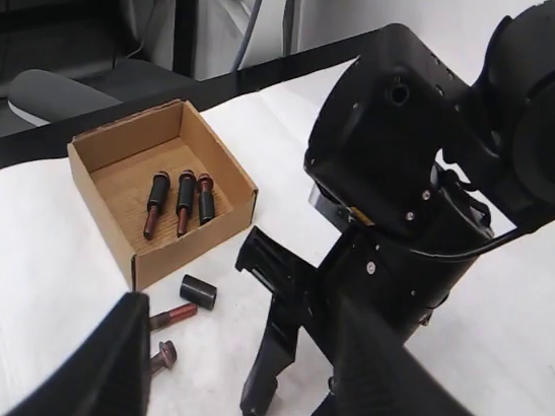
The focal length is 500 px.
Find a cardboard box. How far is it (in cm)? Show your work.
Position in the image: (116, 157)
Opposite edges: (95, 220), (227, 150)
Apparent span = √((227 − 95)² + (220 − 150)²) = 149 px
Physical span ≈ 14.4 cm
Depth = focal length × physical span / apparent span = 500 × 14.4 / 149 = 48.3 cm
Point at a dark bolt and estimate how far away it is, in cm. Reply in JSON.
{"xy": [159, 191], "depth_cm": 48.7}
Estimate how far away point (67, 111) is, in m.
0.683
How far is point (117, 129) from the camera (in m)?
0.517
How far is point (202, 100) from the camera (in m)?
0.638
